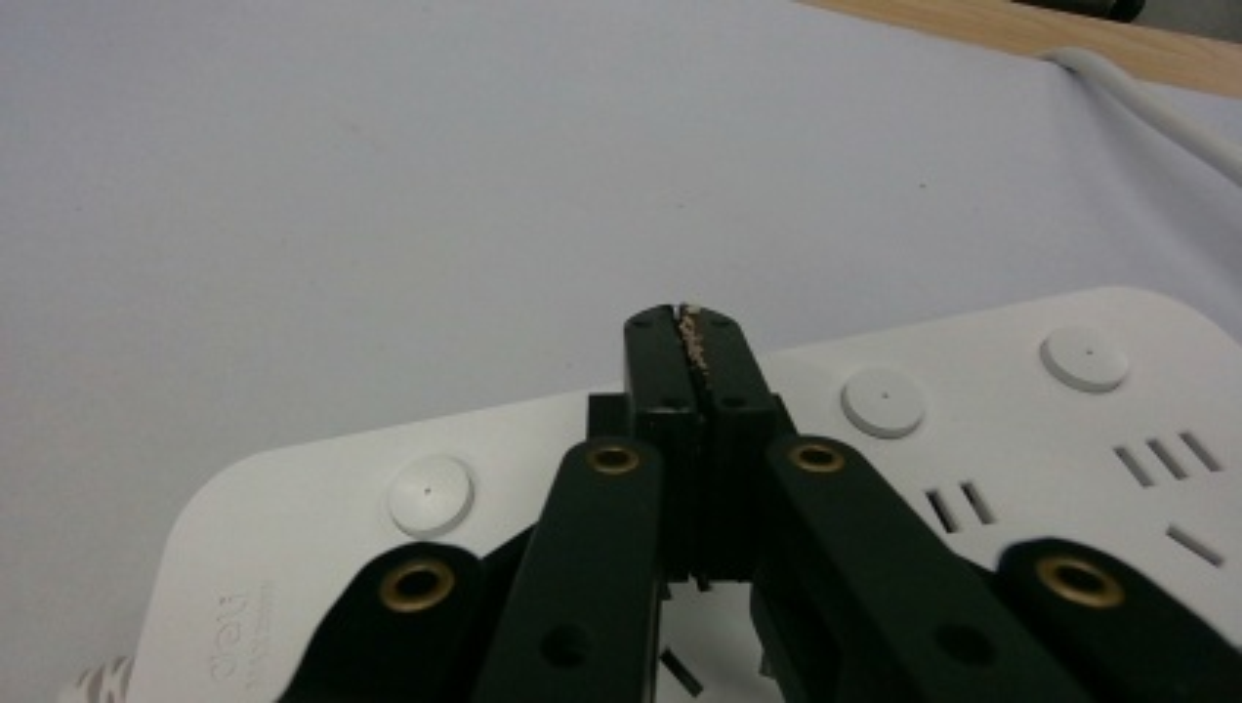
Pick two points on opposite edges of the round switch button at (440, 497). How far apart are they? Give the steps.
True span: about 1.5 cm
Edge pixels: (388, 497), (470, 497)
Span in pixels = 470 - 388 = 82 px
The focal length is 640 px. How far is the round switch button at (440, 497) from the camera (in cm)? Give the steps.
Depth = focal length * true span / span in pixels = 640 * 1.5 / 82 = 11.7 cm
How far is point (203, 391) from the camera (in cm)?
17.1
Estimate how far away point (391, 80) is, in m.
0.287
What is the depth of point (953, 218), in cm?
20.3
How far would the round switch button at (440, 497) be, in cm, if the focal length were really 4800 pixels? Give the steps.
Depth = focal length * true span / span in pixels = 4800 * 1.5 / 82 = 87.8 cm
